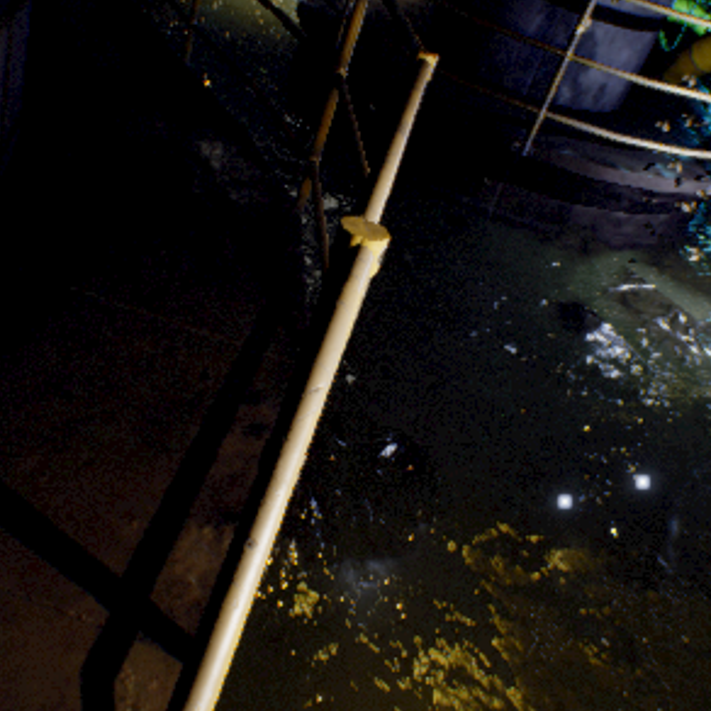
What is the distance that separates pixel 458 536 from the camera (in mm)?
3940

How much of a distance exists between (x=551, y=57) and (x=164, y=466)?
19.4 ft

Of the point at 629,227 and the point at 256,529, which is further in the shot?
the point at 629,227

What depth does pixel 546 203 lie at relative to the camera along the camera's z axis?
6.51m

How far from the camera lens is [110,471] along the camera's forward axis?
2.32m

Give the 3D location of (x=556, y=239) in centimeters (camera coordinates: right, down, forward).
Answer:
(169, -100, 650)

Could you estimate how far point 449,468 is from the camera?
4.30 meters

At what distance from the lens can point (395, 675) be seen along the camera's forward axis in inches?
128

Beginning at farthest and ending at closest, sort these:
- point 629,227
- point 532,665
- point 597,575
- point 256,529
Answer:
point 629,227 → point 597,575 → point 532,665 → point 256,529

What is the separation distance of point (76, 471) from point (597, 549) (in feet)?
9.43

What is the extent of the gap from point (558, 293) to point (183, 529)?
437 centimetres

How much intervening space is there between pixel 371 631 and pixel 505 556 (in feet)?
2.91

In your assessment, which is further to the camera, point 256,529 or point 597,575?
point 597,575

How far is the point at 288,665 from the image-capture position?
3.15 metres

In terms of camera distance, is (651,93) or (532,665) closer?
(532,665)

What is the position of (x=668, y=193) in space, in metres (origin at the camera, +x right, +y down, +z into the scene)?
(2.61, -1.37, 6.43)

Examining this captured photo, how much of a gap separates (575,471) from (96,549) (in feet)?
10.5

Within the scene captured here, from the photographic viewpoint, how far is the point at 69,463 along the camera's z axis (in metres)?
2.29

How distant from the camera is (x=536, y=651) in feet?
11.7

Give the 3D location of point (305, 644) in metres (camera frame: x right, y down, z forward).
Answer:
(-0.20, 1.13, 3.24)

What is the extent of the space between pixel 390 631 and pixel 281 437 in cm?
260

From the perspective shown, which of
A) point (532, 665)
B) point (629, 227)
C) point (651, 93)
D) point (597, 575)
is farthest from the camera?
point (651, 93)

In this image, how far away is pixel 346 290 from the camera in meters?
1.11
